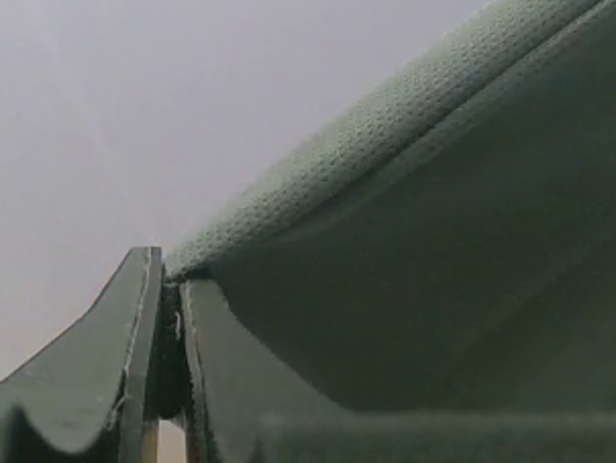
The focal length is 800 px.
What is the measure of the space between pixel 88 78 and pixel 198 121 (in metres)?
0.113

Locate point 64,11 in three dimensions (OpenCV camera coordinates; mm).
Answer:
(-220, -199, 688)

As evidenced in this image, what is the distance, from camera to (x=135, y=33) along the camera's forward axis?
28.18 inches

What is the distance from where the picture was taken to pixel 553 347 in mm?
187

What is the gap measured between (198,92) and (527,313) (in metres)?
0.608

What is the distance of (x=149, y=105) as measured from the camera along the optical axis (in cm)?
74.2

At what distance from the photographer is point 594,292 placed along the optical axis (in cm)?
18.6

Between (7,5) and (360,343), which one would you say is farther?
(7,5)

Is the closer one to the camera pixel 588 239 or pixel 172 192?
pixel 588 239

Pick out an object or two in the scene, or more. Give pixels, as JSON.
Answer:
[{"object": "shirt", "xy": [557, 145]}]

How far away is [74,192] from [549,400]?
62.4cm

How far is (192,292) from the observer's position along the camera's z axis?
118mm

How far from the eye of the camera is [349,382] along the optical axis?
0.589 ft

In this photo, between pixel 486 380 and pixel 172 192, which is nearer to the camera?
pixel 486 380

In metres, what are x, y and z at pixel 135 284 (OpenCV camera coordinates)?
(-0.026, 0.008, 0.120)

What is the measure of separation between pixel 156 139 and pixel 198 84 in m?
0.067

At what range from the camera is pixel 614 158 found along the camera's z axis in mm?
178

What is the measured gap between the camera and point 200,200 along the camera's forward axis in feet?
2.590
